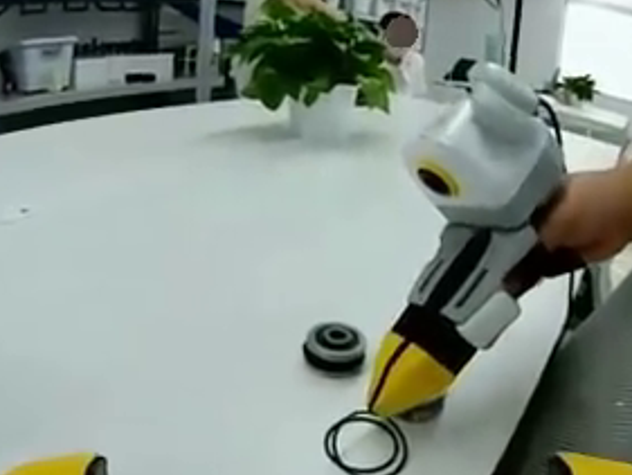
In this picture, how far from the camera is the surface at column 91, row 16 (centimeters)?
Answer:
245.4 cm
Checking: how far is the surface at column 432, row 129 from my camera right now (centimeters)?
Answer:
25.5 cm
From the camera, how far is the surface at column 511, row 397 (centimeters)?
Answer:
29.9 cm
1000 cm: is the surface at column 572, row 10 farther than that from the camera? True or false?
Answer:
false
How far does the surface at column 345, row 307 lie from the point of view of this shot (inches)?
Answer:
15.6 in
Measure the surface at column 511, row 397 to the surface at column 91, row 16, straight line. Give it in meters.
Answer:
3.011 m
